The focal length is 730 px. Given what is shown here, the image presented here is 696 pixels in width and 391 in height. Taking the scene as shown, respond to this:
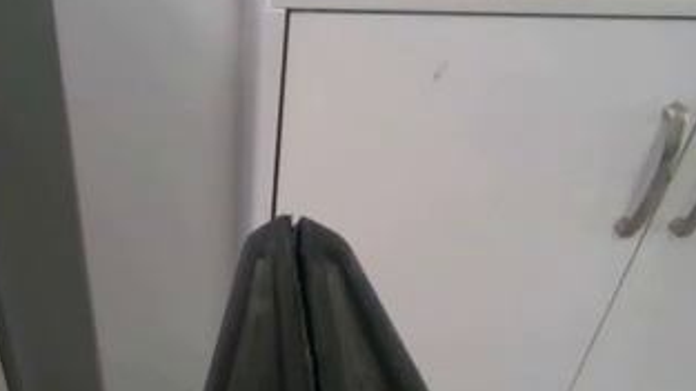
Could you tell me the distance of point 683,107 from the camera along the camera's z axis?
0.498m

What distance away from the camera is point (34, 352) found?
22.80 inches

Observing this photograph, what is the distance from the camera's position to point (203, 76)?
0.738m

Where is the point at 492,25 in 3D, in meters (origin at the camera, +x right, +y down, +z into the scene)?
(0.079, -0.095, 0.443)

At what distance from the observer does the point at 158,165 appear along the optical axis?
785 millimetres

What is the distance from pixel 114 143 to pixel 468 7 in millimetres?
461

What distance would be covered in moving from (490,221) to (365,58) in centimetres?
15.6

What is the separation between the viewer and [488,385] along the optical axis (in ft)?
2.035

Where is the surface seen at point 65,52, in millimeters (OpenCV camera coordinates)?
(-281, -144, 709)

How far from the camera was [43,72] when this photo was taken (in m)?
0.629

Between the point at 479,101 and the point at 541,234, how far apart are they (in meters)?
0.123

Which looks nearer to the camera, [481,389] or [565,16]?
[565,16]

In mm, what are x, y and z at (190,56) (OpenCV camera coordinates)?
(-158, -137, 725)

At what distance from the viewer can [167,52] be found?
2.364ft

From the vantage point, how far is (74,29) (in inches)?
27.47

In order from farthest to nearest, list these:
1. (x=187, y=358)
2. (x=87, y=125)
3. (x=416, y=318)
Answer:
(x=187, y=358)
(x=87, y=125)
(x=416, y=318)

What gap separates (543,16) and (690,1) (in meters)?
0.086

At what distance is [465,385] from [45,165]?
1.355ft

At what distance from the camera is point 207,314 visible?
2.979ft

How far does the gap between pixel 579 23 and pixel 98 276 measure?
62.3cm

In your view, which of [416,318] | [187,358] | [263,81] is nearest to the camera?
[263,81]

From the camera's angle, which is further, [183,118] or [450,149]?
[183,118]

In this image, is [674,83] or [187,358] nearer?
[674,83]
